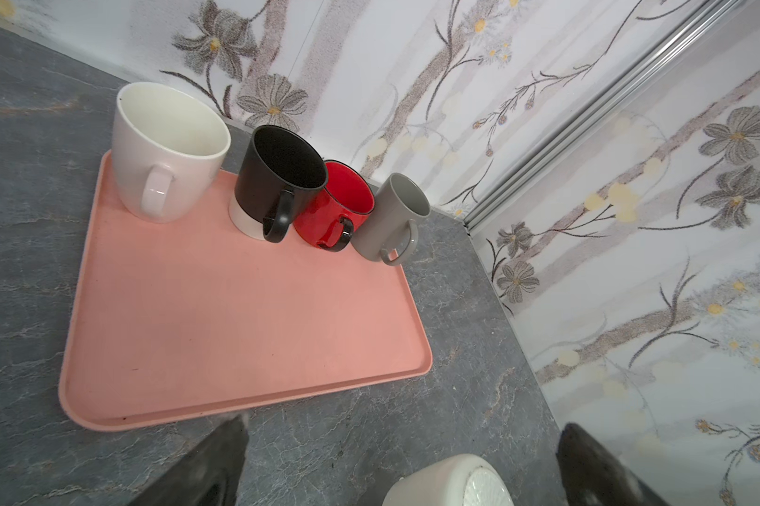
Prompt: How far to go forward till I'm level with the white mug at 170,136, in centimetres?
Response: 25.5 cm

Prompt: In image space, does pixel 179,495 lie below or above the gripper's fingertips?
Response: below

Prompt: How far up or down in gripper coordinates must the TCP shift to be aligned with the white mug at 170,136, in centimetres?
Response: 5.0 cm up

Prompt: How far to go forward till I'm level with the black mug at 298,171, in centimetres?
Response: 33.1 cm

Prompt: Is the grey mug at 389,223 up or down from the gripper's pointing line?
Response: down

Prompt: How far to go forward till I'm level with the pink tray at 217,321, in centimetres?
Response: 18.4 cm

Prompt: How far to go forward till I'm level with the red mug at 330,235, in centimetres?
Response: 32.2 cm

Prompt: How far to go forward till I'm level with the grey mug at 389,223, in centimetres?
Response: 36.3 cm

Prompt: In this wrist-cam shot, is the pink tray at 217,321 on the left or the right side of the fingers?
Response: left

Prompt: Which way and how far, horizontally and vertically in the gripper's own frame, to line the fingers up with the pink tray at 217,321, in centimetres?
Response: 17.4 cm left / 9.9 cm down

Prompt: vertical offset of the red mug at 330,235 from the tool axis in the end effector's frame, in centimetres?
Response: 7.4 cm down

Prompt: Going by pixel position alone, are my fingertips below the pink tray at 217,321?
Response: yes

